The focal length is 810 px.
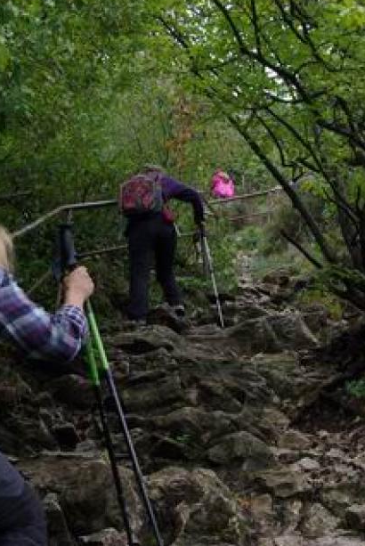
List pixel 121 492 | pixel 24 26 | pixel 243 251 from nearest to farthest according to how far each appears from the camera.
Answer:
pixel 121 492 < pixel 24 26 < pixel 243 251

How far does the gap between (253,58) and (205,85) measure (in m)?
0.51

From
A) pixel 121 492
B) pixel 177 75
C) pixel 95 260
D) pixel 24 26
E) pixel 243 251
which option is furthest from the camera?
pixel 243 251

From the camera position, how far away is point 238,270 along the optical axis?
15167 millimetres

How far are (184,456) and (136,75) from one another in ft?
16.1

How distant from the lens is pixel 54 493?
4.93 metres

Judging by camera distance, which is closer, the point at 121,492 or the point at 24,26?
the point at 121,492

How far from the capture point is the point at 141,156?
11.1m

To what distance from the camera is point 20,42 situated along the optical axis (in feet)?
20.7

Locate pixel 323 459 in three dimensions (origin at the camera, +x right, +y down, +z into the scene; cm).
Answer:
(109, 142, 636)

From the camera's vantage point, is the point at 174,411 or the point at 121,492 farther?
the point at 174,411

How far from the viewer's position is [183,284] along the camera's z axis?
11.6 metres

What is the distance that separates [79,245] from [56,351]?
6.61 metres

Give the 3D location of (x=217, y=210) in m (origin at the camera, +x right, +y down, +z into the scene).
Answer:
(0.52, -0.93, 12.04)

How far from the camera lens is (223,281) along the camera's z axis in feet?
38.9

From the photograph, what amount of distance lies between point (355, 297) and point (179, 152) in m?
4.22

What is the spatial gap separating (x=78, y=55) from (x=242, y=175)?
23.6 feet

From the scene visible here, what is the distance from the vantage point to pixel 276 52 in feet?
21.7

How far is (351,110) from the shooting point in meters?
6.46

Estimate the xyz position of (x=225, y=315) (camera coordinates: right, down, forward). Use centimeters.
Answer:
(57, 55, 1070)

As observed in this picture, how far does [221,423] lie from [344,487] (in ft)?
3.79

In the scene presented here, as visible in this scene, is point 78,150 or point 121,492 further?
point 78,150

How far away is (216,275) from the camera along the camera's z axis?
463 inches
